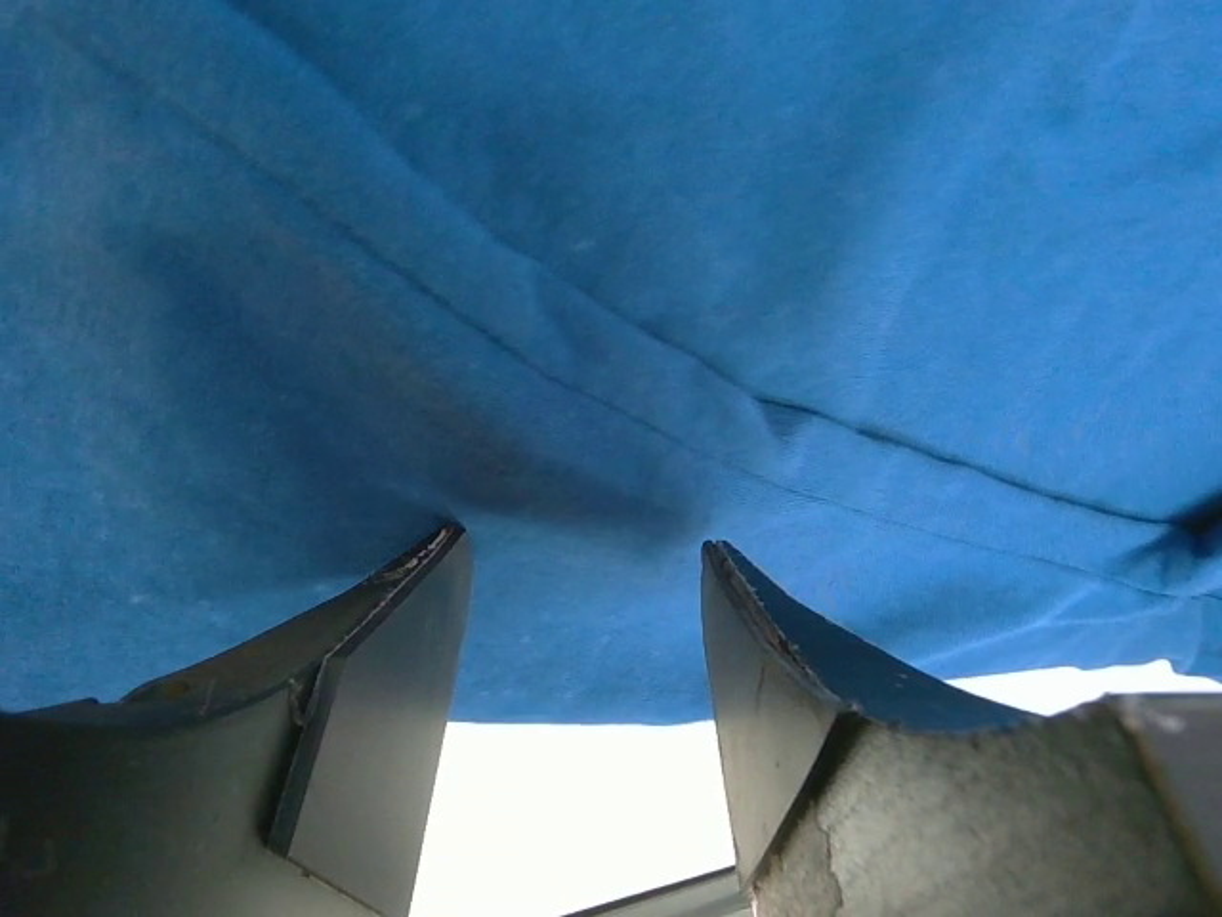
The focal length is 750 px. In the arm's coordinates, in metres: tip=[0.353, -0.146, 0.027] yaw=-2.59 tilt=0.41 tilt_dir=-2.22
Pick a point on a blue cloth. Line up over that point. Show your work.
Blue cloth: pixel (837, 287)
Where the gripper would land: (570, 529)
Error right in the image ≈ 0.057 m
Error up in the image ≈ 0.043 m
Image right, in the arm's axes = (cos(yaw), sin(yaw)) = (cos(-2.59), sin(-2.59)) = (-0.852, -0.524)
Image up, in the arm's axes = (-sin(yaw), cos(yaw)) = (0.524, -0.852)
Move = error right × image right + error up × image up = 0.057 × (-0.852, -0.524) + 0.043 × (0.524, -0.852) = (-0.026, -0.067) m
New position = tip + move = (0.353, -0.146) + (-0.026, -0.067) = (0.327, -0.213) m
Distance to move = √((-0.026)² + (-0.067)²) = 0.072 m
Lined up already (within 0.02 m)? 0.072 ≥ 0.02, so no
